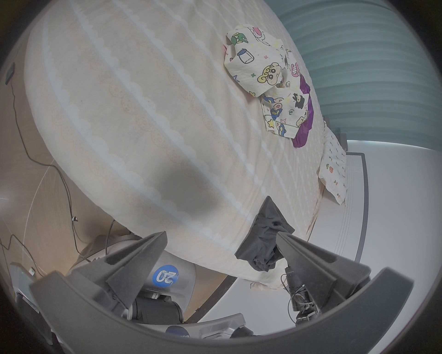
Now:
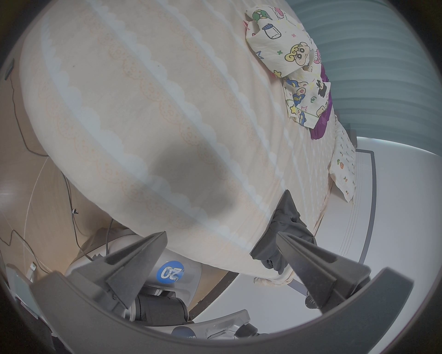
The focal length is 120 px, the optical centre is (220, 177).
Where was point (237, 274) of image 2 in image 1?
[232, 279]
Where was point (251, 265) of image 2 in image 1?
[238, 266]
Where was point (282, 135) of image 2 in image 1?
[259, 147]
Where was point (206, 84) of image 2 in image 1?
[187, 113]
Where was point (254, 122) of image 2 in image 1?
[230, 140]
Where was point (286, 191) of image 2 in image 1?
[268, 197]
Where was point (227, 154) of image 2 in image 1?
[206, 168]
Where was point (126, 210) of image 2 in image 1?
[127, 213]
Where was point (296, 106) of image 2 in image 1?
[275, 119]
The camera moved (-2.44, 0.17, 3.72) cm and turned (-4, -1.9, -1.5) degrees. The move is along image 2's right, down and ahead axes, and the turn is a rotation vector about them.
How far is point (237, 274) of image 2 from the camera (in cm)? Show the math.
Match in image 1: (232, 279)
Lens distortion: too large to triangulate
Depth by eye ≈ 85.7 cm
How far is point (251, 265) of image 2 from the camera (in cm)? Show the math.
Match in image 1: (238, 266)
Lens distortion: too large to triangulate
Depth by eye ≈ 25.2 cm
